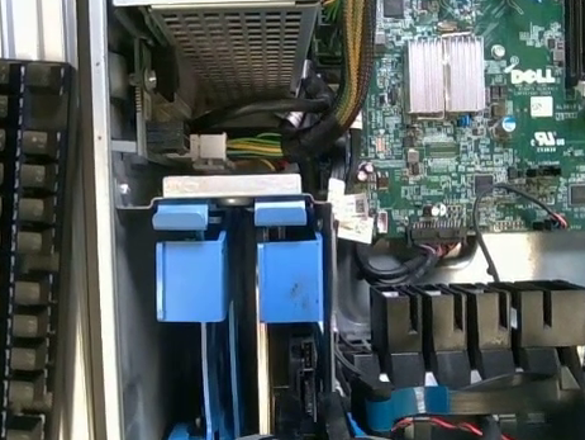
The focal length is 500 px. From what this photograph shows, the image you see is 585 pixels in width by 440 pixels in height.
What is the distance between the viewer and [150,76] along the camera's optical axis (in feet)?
0.57

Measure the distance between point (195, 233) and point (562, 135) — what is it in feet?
0.81

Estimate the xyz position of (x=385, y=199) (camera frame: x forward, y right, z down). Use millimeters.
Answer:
(304, 56, -12)

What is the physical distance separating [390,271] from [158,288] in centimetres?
16.7

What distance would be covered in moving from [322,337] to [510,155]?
199 mm

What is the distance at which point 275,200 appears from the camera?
0.16 meters

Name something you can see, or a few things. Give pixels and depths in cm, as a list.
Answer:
- disk [290,279]: 16.1 cm

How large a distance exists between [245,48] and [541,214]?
213 mm

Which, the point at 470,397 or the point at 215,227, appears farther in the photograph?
the point at 470,397

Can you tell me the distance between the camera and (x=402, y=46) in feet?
0.98

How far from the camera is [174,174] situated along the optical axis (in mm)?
204

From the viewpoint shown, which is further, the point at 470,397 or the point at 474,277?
the point at 474,277

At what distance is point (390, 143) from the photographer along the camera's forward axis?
0.991 feet

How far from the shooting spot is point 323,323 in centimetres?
16.8

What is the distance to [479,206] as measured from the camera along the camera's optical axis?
11.99 inches

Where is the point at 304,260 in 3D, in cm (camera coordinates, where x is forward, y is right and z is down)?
(16.1, 0.4, 1.3)

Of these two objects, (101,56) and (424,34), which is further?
(424,34)

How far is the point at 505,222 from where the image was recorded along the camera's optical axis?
0.31m
